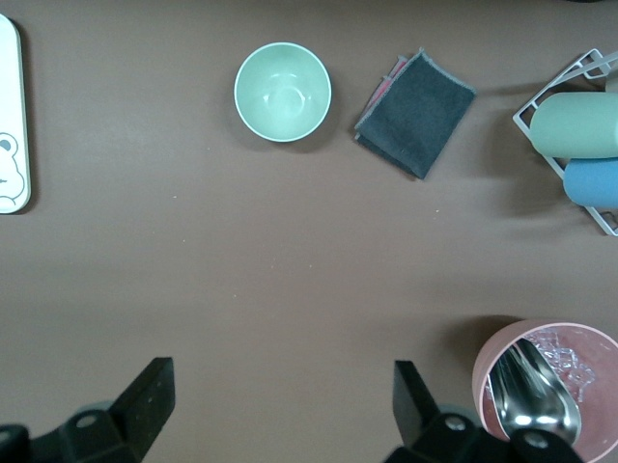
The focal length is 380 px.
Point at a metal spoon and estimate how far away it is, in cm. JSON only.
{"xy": [533, 397], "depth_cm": 49.0}
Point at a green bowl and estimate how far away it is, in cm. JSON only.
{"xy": [282, 87], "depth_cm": 50.1}
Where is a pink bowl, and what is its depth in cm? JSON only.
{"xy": [595, 349], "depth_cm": 50.0}
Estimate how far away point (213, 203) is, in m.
0.531
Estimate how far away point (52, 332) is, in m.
0.552
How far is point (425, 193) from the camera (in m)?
0.530
